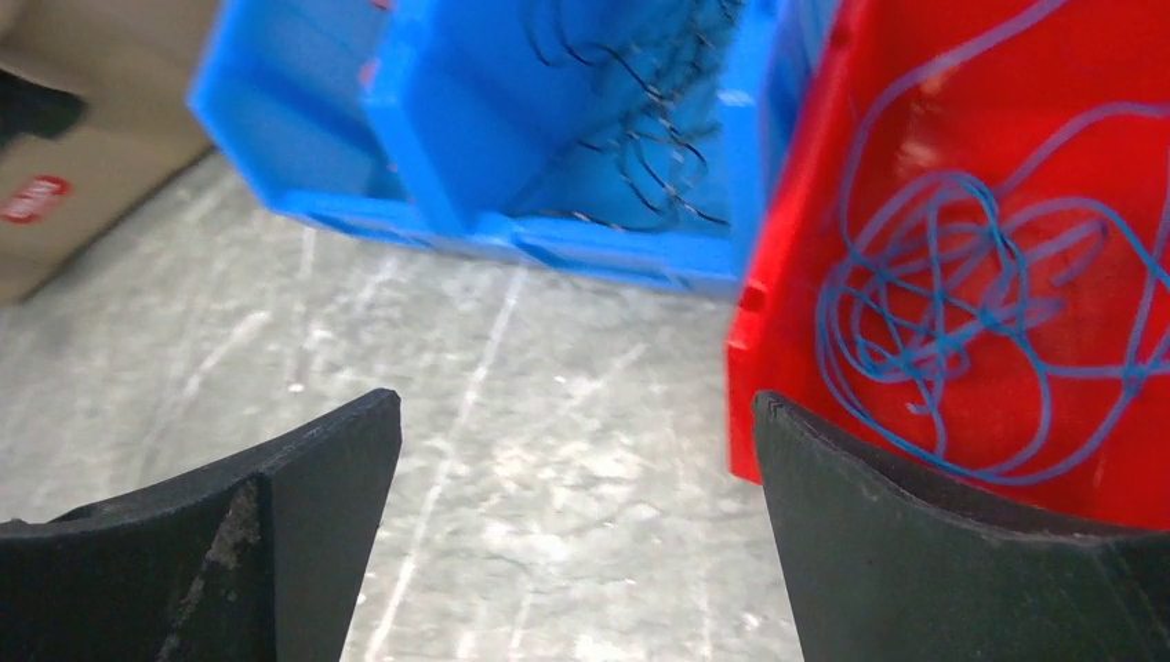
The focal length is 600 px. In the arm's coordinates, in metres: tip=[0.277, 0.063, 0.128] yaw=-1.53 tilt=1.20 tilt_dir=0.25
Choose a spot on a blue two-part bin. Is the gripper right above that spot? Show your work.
Blue two-part bin: at (639, 213)
Going straight down, the gripper lands at: (719, 445)
Error right in the picture ≈ -0.032 m
Error up in the picture ≈ 0.113 m
Picture right, in the arm's axes = (cos(yaw), sin(yaw)) = (cos(-1.53), sin(-1.53)) = (0.041, -0.999)
Picture up, in the arm's axes = (-sin(yaw), cos(yaw)) = (0.999, 0.041)
Move = error right * picture right + error up * picture up = -0.032 * (0.041, -0.999) + 0.113 * (0.999, 0.041) = (0.112, 0.037) m
Target = tip + move = (0.277, 0.063) + (0.112, 0.037) = (0.389, 0.100) m
Length of the move = sqrt(0.112^2 + 0.037^2) = 0.118 m
Lined up (within 0.02 m)? 0.118 >= 0.02, so no
